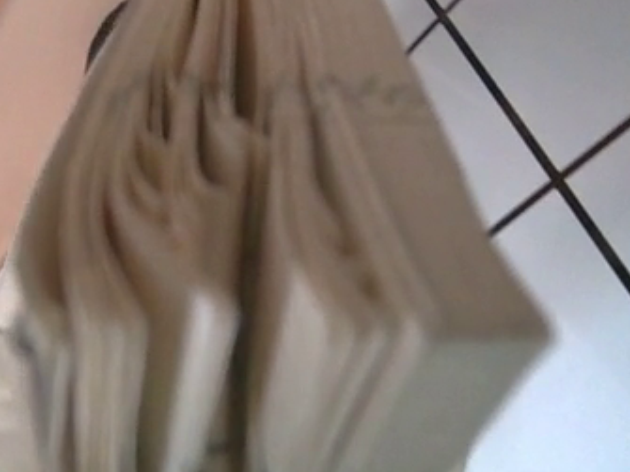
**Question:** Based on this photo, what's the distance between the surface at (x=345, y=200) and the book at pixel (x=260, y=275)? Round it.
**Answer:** 1 centimetre.

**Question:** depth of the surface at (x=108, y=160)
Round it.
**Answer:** 6 centimetres.

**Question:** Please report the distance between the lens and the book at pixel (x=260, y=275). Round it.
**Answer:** 6 centimetres.

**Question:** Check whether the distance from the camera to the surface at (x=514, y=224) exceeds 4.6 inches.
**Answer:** Yes.

